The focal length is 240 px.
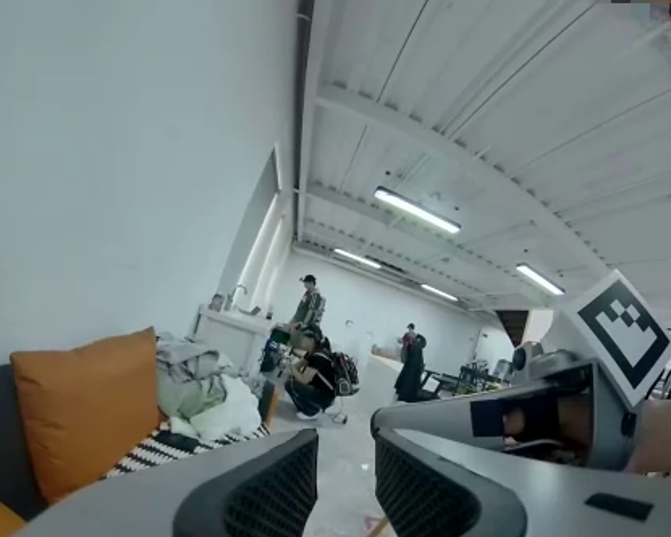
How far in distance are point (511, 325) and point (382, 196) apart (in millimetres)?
4446

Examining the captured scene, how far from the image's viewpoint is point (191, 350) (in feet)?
3.137

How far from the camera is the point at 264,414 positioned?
3.557 ft

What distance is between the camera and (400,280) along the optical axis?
5.108 m

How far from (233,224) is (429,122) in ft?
6.230

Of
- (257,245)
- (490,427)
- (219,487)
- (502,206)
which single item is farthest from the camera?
(257,245)

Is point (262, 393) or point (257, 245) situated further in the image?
point (257, 245)

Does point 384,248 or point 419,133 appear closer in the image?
point 419,133

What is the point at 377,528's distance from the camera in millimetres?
724

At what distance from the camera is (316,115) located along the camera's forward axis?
247.1 cm

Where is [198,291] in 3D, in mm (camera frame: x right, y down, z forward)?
(-899, 130, 1487)

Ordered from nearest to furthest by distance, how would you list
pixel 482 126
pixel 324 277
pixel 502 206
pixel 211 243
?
pixel 211 243 < pixel 482 126 < pixel 502 206 < pixel 324 277

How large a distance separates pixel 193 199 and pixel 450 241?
4.000 m

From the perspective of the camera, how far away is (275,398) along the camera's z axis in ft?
3.828

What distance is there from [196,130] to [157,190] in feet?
1.073

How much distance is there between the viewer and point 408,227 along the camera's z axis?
400.0 centimetres

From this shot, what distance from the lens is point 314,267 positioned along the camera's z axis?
5028mm

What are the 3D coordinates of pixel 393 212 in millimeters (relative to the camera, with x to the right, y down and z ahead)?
(931, -920, 3924)

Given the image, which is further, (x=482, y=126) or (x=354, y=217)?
(x=354, y=217)

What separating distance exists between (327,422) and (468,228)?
3277mm

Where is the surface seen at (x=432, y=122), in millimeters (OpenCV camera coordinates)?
(848, -1353, 2024)

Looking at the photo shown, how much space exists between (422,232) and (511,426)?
13.874 feet

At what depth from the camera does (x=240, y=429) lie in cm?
85.9
